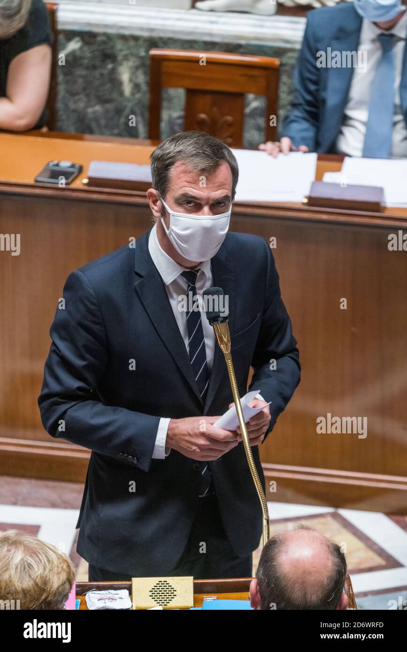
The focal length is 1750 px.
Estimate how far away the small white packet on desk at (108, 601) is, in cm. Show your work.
Opposite edges: (85, 599), (130, 599)
Real size ~ 10.5 cm
Apparent size = 130 - 85 = 45 px
Depth = focal length * real size / apparent size = 1750 * 10.5 / 45 = 408.3 cm
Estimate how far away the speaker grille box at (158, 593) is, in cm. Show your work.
Opposite edges: (131, 593), (193, 592)
Real size ~ 14.3 cm
Apparent size = sqrt((193 - 131)**2 + (593 - 592)**2) = 62 px
Depth = focal length * real size / apparent size = 1750 * 14.3 / 62 = 403.6 cm
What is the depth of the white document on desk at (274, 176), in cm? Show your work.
Opposite edges: (239, 175), (315, 179)
Real size ~ 32.9 cm
Apparent size = sqrt((315 - 239)**2 + (179 - 175)**2) = 76 px
Depth = focal length * real size / apparent size = 1750 * 32.9 / 76 = 757.6 cm
